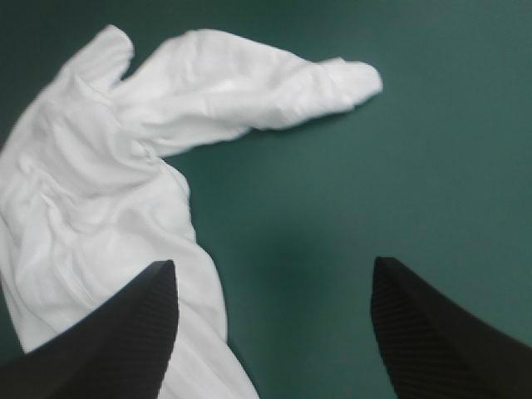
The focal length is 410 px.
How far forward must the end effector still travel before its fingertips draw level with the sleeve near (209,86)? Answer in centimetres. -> Approx. 24.1 cm
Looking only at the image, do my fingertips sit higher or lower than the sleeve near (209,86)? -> Lower
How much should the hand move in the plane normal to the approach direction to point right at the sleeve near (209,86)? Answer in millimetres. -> Left: 48 mm, then up: 25 mm
